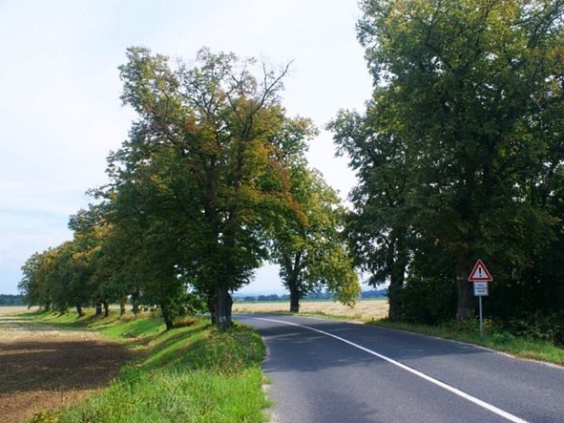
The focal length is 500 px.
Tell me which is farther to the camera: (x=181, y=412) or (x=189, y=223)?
(x=189, y=223)

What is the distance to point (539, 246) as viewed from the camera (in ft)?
73.8

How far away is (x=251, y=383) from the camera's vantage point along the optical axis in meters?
10.4

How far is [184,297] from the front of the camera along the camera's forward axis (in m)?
38.1

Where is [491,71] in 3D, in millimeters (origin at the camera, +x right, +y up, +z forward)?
(9058, 6053, 21396)

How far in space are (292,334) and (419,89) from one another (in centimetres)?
1285

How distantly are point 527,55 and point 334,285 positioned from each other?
3036cm

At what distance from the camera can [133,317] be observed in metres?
60.3

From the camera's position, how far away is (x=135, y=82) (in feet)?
85.0

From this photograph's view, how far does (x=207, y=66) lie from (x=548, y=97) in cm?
1614

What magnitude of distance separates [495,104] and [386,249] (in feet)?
45.0

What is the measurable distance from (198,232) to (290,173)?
7253mm

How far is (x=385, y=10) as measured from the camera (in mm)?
24489

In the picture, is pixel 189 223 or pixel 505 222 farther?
pixel 189 223

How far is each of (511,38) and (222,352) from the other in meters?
17.5

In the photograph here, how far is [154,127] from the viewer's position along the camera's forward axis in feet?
80.8

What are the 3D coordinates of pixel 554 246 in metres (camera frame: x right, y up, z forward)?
(13.27, -1.72, 24.03)

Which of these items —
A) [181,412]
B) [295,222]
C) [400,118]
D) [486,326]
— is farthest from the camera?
[295,222]

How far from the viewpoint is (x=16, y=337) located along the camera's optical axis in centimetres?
4429

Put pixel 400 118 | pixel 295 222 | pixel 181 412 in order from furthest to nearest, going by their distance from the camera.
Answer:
pixel 295 222 > pixel 400 118 > pixel 181 412

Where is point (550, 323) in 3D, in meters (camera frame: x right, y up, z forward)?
(11.29, -4.71, 20.84)

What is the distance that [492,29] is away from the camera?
20.9 meters
